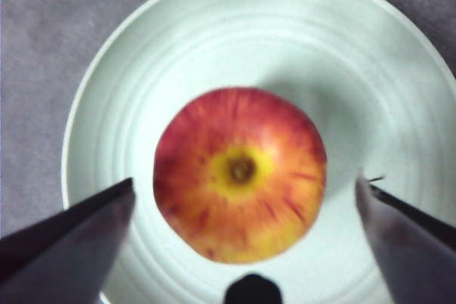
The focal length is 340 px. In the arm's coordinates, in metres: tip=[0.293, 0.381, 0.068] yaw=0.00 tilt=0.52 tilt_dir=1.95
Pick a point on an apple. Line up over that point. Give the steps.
Apple: pixel (239, 177)
Spot straight below the gripper: (247, 187)
Error right in the image ~ 0.000 m
Error up in the image ~ 0.005 m
Image right, in the arm's axes = (cos(yaw), sin(yaw)) = (cos(0.00), sin(0.00)) = (1.000, 0.000)
Image up, in the arm's axes = (-sin(yaw), cos(yaw)) = (0.000, 1.000)
Move = error right * image right + error up * image up = 0.000 * (1.000, 0.000) + 0.005 * (0.000, 1.000) = (0.000, 0.005) m
Target = tip + move = (0.293, 0.381) + (0.000, 0.005) = (0.293, 0.386) m
Distance to move = sqrt(0.000**2 + 0.005**2) = 0.005 m
Lined up to begin with (within 0.02 m)? 0.005 < 0.02, so yes
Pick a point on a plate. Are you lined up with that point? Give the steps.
Plate: pixel (298, 32)
Spot straight below the gripper: (247, 187)
Error right in the image ~ 0.018 m
Error up in the image ~ 0.077 m
Image right, in the arm's axes = (cos(yaw), sin(yaw)) = (cos(0.00), sin(0.00)) = (1.000, 0.000)
Image up, in the arm's axes = (-sin(yaw), cos(yaw)) = (0.000, 1.000)
Move = error right * image right + error up * image up = 0.018 * (1.000, 0.000) + 0.077 * (0.000, 1.000) = (0.018, 0.077) m
Target = tip + move = (0.293, 0.381) + (0.018, 0.077) = (0.311, 0.458) m
Distance to move = sqrt(0.018**2 + 0.077**2) = 0.079 m
Lined up (within 0.02 m)? 0.079 >= 0.02, so no
